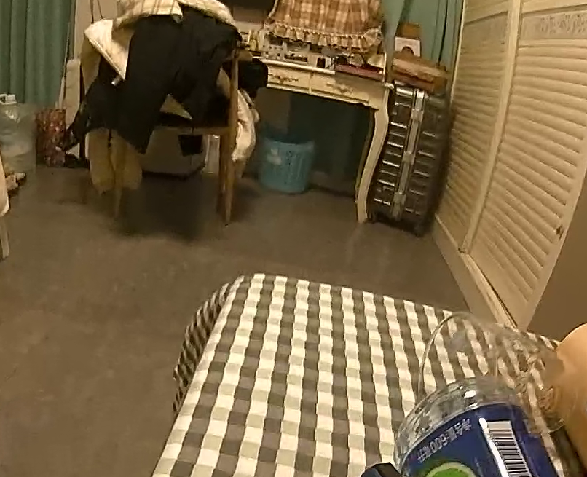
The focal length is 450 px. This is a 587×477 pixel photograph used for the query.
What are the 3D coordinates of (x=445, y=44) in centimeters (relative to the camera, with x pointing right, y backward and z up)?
(90.4, -227.3, 110.8)

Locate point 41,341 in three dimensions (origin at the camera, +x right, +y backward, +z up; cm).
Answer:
(-61.6, -95.7, -24.0)

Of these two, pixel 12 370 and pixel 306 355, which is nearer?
pixel 306 355

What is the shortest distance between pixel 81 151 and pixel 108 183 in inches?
23.38

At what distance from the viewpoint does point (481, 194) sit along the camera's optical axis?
1787 mm

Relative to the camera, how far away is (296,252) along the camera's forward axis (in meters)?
1.767

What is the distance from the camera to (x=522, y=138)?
1477 millimetres

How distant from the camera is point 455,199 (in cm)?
209.8

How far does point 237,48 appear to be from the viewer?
5.022ft

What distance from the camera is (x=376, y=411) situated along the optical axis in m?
0.247

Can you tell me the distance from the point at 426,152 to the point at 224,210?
1.019 metres

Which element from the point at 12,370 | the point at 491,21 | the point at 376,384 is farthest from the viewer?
the point at 491,21

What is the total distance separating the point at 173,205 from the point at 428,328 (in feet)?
5.798

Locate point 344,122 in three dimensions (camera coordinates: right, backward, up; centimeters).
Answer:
(29.3, -236.6, 62.5)

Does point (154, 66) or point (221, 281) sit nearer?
point (154, 66)

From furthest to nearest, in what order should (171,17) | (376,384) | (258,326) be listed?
(171,17) → (258,326) → (376,384)

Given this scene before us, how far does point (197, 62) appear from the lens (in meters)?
1.290

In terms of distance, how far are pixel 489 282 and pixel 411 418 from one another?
1.573m

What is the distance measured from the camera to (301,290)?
1.189 ft

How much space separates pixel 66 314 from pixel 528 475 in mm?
1180

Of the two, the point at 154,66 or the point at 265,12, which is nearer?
the point at 154,66

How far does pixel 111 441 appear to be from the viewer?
2.432 ft

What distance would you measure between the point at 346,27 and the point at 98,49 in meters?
1.315
